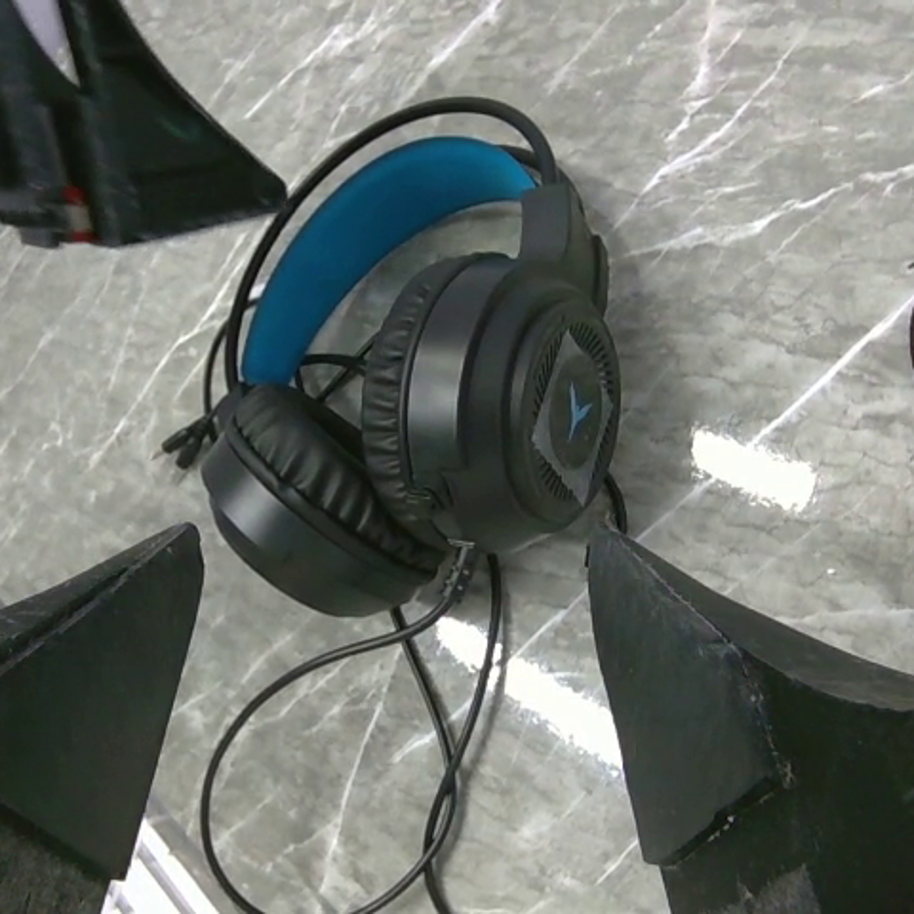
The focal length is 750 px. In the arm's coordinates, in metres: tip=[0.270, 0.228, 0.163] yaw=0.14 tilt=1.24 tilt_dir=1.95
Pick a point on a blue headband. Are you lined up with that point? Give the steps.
Blue headband: at (429, 179)
Spot straight below the gripper: (650, 603)
Gap right in the picture ≈ -0.071 m
Gap up in the picture ≈ 0.187 m
Picture right, in the arm's axes = (cos(yaw), sin(yaw)) = (cos(0.14), sin(0.14)) = (0.990, 0.140)
Picture up, in the arm's axes = (-sin(yaw), cos(yaw)) = (-0.140, 0.990)
Move = gap right × picture right + gap up × picture up = -0.071 × (0.990, 0.140) + 0.187 × (-0.140, 0.990) = (-0.096, 0.175) m
Target = tip + move = (0.270, 0.228) + (-0.096, 0.175) = (0.174, 0.403) m
Distance to move = √((-0.096)² + 0.175²) = 0.200 m
Lined up (within 0.02 m)? 0.200 ≥ 0.02, so no
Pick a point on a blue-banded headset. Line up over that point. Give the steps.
Blue-banded headset: at (480, 446)
Spot straight below the gripper: (650, 603)
Gap right in the picture ≈ -0.016 m
Gap up in the picture ≈ 0.040 m
Picture right, in the arm's axes = (cos(yaw), sin(yaw)) = (cos(0.14), sin(0.14)) = (0.990, 0.140)
Picture up, in the arm's axes = (-sin(yaw), cos(yaw)) = (-0.140, 0.990)
Move = gap right × picture right + gap up × picture up = -0.016 × (0.990, 0.140) + 0.040 × (-0.140, 0.990) = (-0.021, 0.037) m
Target = tip + move = (0.270, 0.228) + (-0.021, 0.037) = (0.249, 0.265) m
Distance to move = √((-0.021)² + 0.037²) = 0.043 m
Lined up before moving (within 0.02 m)? 0.043 ≥ 0.02, so no
